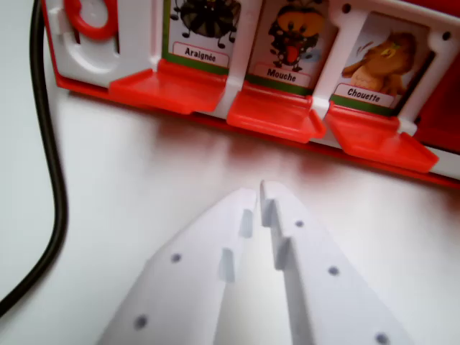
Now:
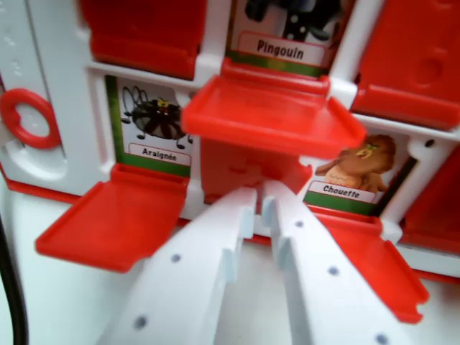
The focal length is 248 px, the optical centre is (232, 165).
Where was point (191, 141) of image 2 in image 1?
[232, 40]
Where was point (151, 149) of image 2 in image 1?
[193, 48]
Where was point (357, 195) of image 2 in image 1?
[378, 99]
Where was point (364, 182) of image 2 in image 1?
[385, 85]
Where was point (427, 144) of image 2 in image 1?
[444, 37]
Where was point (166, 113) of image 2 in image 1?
[212, 9]
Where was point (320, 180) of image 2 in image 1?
[346, 83]
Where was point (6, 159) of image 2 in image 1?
[60, 48]
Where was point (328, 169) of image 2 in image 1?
[354, 71]
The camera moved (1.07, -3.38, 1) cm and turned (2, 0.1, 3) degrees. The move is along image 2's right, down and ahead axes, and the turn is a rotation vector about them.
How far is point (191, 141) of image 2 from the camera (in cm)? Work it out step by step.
In image 1: (232, 40)
Lens distortion: small
Corrected for the turn = (232, 40) rotated by (-2, -0.1, -3) degrees = (225, 51)
Shift in y = 51 - 141 = -90 px
Pixels from centre = 51 - 165 = -114 px
Depth = (focal length * move down - pixels from centre * move ahead) / shift = (248 * (-3.38) - (-114) * 1) / (-90) = (-838.24 - (-114)) / (-90) = -724.24 / (-90) = 8.0 cm
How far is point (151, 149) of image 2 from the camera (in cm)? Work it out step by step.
In image 1: (193, 48)
Lens distortion: small
Corrected for the turn = (193, 48) rotated by (-2, -0.1, -3) degrees = (187, 61)
Shift in y = 61 - 149 = -88 px
Pixels from centre = 61 - 165 = -104 px
Depth = (focal length * move down - pixels from centre * move ahead) / shift = (248 * (-3.38) - (-104) * 1) / (-88) = (-838.24 - (-104)) / (-88) = -734.24 / (-88) = 8.3 cm
